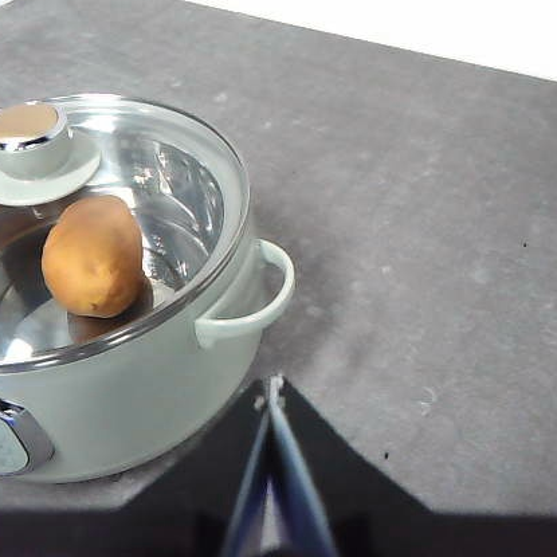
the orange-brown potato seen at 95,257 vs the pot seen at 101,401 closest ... pot
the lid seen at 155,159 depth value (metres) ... 0.436
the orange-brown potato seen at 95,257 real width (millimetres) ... 63
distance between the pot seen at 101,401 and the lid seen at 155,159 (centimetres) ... 19.3
